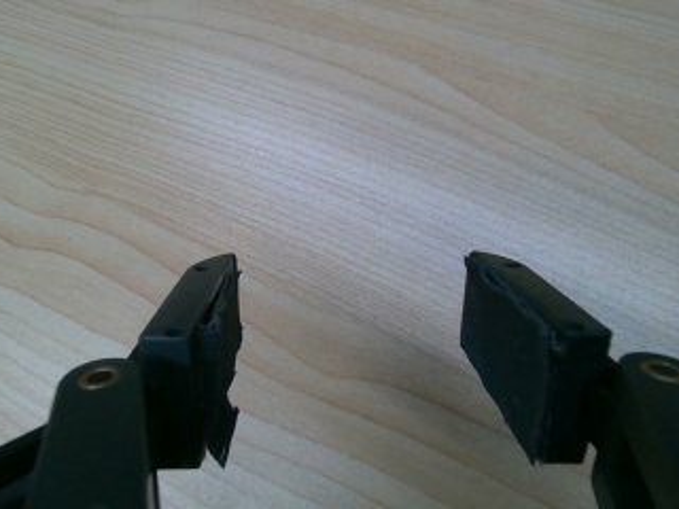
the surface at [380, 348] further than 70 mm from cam yes
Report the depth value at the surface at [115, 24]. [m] approx. 0.204 m
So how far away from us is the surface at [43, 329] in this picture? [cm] approx. 15.6 cm
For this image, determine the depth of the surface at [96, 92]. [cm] approx. 19.1 cm
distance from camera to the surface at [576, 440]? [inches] approx. 2.9 in
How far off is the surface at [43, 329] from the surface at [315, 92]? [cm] approx. 13.1 cm
